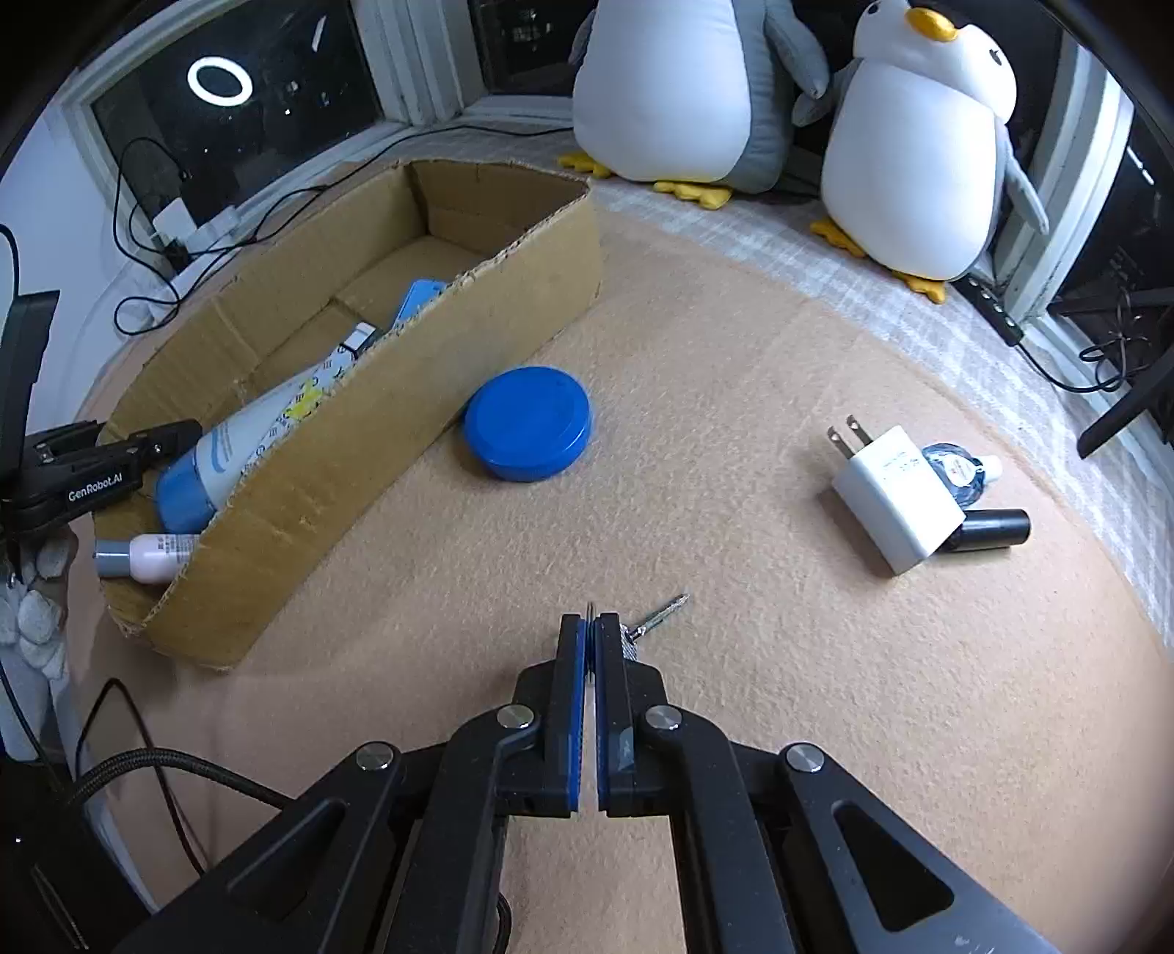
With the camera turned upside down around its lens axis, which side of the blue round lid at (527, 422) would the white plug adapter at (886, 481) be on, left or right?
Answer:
left
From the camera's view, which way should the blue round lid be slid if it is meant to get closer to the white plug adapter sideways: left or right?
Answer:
right
